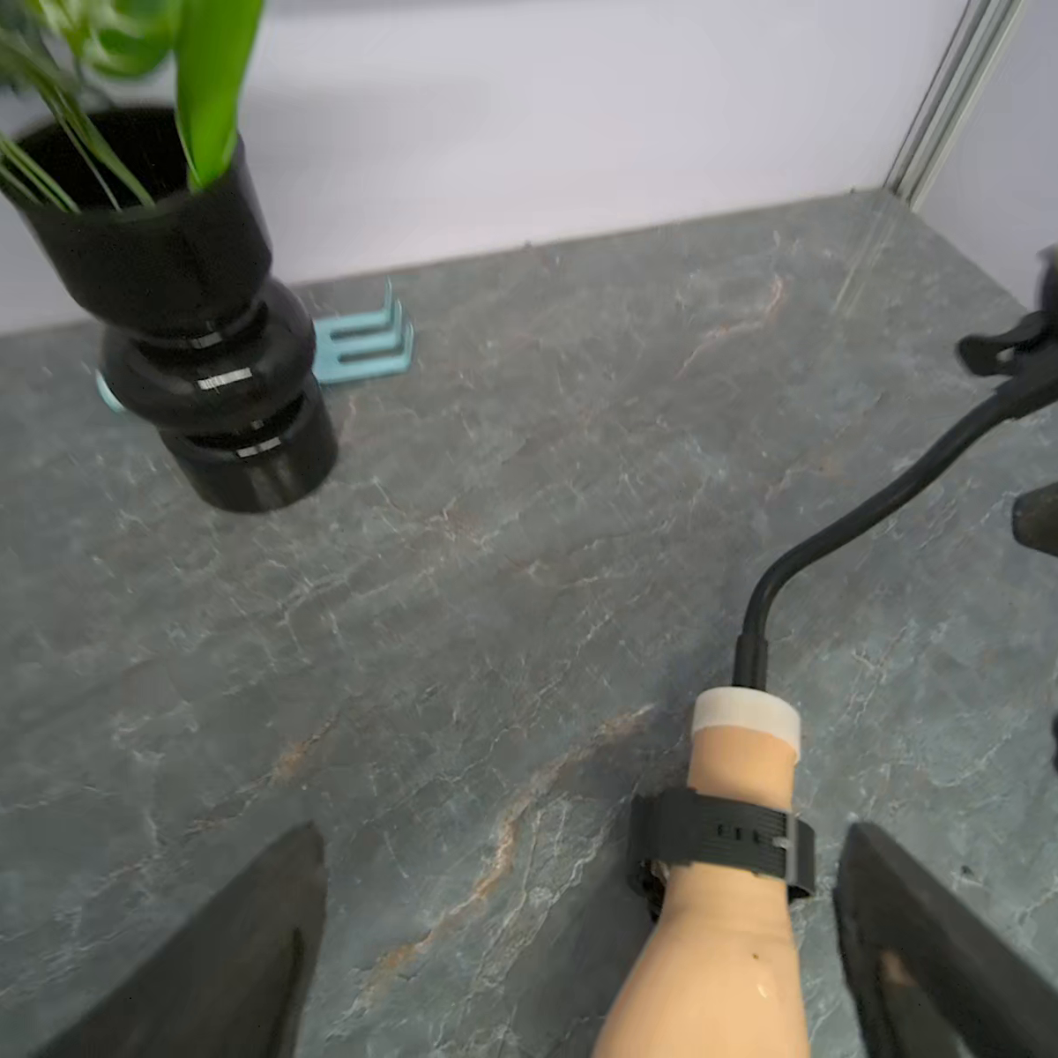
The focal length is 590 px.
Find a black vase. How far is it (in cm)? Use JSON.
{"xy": [164, 270], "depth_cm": 26.3}
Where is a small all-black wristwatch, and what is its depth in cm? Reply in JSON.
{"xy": [687, 828], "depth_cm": 21.4}
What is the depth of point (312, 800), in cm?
28.6
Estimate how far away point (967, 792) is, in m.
0.31
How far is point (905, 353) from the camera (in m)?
0.51
